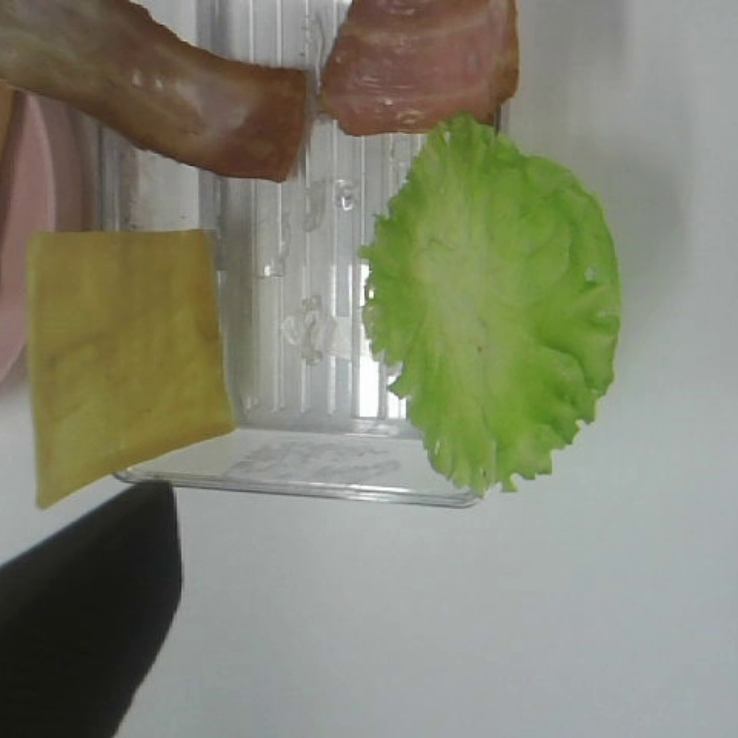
[INFO] lateral and vertical TCP move to the bacon strip seen at x=152, y=85: 11 centimetres left, then 6 centimetres up.
[INFO] lateral and vertical TCP move to the lettuce seen at x=497, y=300: 1 centimetre right, then 0 centimetres up.
[INFO] the cheese seen at x=122, y=354 separation from fingertips: 18 centimetres.
[INFO] end effector to the bacon strip seen at x=152, y=85 axial: 18 centimetres.
[INFO] approach-axis distance from fingertips to the lettuce seen at x=497, y=300: 12 centimetres.
